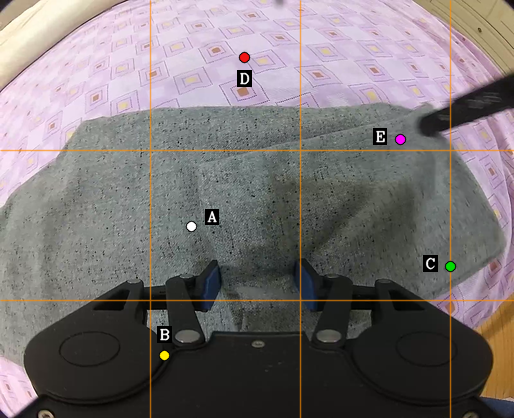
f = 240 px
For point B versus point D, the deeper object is point D.
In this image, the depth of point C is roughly 13.5 cm.
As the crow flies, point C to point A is 18.8 cm.
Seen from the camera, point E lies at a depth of 16.7 cm.
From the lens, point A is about 14.2 cm away.
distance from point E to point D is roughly 19.4 cm
